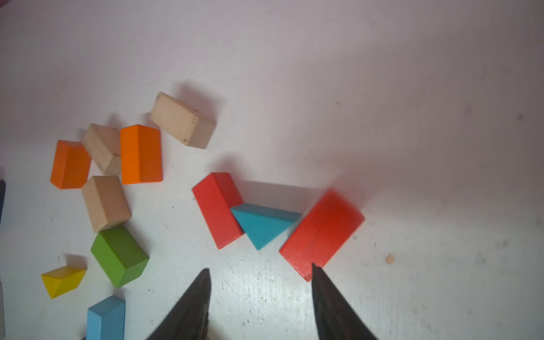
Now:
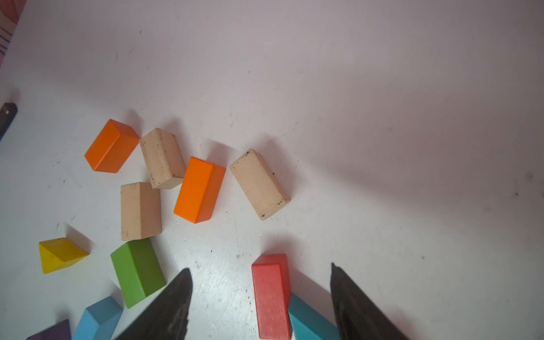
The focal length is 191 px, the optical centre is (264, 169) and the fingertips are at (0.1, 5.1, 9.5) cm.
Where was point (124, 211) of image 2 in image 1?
[89, 207]
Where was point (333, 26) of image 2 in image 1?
out of view
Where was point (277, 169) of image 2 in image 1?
[198, 104]
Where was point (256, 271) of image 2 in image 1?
[197, 193]
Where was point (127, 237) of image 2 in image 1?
[97, 228]
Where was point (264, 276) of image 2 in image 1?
[205, 195]
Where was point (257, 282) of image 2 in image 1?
[202, 203]
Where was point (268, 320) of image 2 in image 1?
[221, 231]
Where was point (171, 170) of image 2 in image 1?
[112, 151]
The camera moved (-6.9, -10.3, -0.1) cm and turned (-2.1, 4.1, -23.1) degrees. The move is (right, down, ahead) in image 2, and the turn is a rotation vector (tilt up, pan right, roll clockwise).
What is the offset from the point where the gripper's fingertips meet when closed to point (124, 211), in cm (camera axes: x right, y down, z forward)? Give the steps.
In image 1: (89, 207)
Lens distortion: small
Without the rotation = (89, 207) rotated by (2.1, -4.1, 23.1) degrees = (63, 123)
Disparity in y = 123 - 211 = -88 px
Pixels from centre = 123 - 169 = -46 px
Depth = (focal length * move down - pixels from centre * move ahead) / disparity = (191 * (-10.3) - (-46) * (-0.1)) / (-88) = (-1967.3 - 4.6) / (-88) = -1971.9 / (-88) = 22.4 cm
Right of the camera ~ -16.4 cm
Down from the camera ~ 4.6 cm
Offset = (right, down, depth) - fingertips = (-16.4, 4.6, 22.4) - (0.1, 5.1, 9.5) = (-16.5, -0.5, 12.9) cm
Between the fingers? no
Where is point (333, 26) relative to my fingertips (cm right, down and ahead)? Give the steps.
In image 1: out of view, so can't triangulate
Depth ~ 21.4 cm
Right of the camera ~ 7.8 cm
Down from the camera ~ -15.0 cm
Offset = (right, down, depth) - fingertips = (7.8, -15.0, 21.4) - (0.1, 5.1, 9.5) = (7.7, -20.1, 11.9) cm
Between the fingers? no
